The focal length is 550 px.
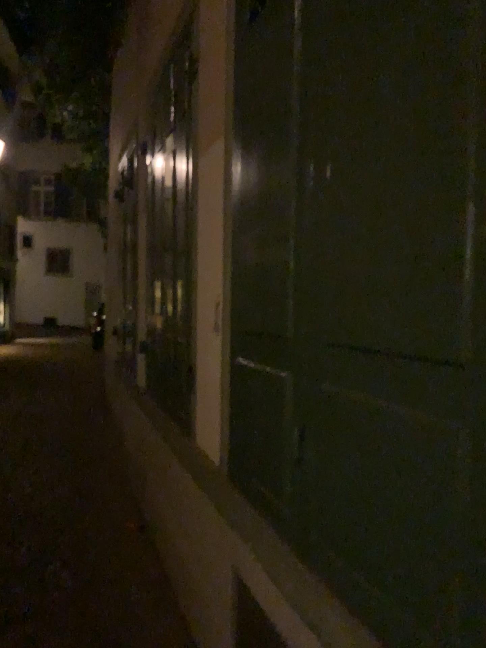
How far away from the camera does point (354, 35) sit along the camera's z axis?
1198 millimetres

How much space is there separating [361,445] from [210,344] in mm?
1230

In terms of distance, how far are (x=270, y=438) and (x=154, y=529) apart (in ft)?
6.65

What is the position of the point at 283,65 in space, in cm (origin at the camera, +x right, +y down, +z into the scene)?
(12, -72, 158)

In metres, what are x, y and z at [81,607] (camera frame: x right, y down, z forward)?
(-0.80, 1.44, 2.71)

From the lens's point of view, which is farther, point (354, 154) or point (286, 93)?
point (286, 93)

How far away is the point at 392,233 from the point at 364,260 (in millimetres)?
108

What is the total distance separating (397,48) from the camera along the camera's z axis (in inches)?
41.3

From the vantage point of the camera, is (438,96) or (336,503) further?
(336,503)

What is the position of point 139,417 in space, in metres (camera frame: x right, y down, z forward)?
(-0.83, 0.81, 4.41)

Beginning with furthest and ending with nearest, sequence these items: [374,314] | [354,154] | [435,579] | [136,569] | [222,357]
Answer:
[136,569]
[222,357]
[354,154]
[374,314]
[435,579]

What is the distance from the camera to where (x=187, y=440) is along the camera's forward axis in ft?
9.12

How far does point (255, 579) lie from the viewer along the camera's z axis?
1.78 meters

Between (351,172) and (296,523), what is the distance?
36.4 inches

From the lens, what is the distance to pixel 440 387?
93 centimetres

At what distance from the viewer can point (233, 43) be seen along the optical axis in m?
2.06

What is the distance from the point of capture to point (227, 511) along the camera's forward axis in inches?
80.7

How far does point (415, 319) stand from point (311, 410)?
48 centimetres

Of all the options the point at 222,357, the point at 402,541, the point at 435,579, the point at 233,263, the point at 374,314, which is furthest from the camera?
the point at 222,357

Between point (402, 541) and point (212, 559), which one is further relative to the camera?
point (212, 559)

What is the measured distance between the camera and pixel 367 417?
114 cm

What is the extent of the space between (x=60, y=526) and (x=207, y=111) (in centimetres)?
285

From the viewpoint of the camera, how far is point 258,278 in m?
1.77
